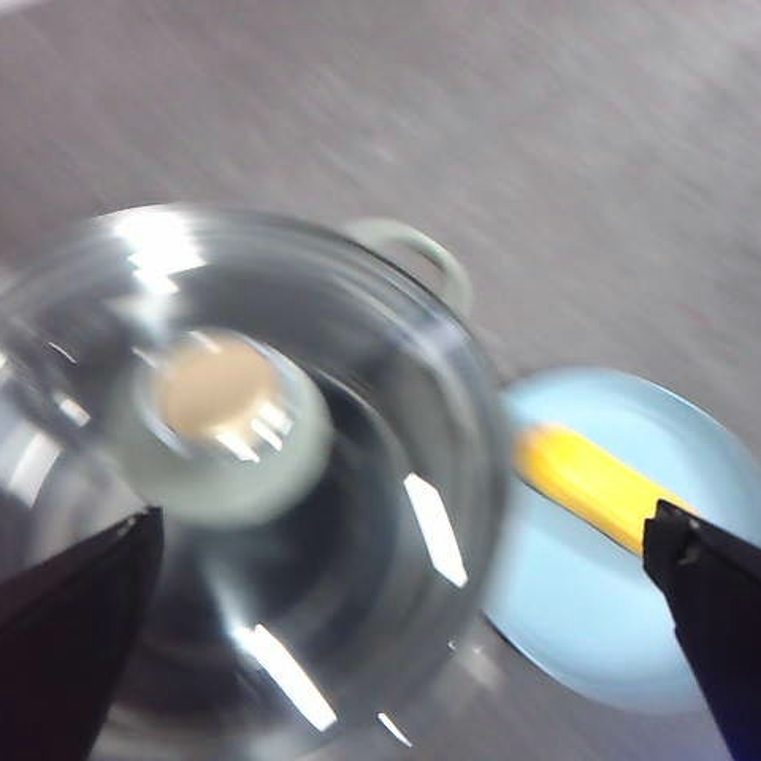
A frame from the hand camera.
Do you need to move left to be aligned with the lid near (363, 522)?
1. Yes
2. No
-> 1
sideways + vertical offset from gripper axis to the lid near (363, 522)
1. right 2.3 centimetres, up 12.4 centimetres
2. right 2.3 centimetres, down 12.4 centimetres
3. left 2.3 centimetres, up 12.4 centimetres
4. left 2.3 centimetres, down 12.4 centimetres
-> 4
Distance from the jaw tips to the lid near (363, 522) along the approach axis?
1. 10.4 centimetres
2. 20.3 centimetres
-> 2
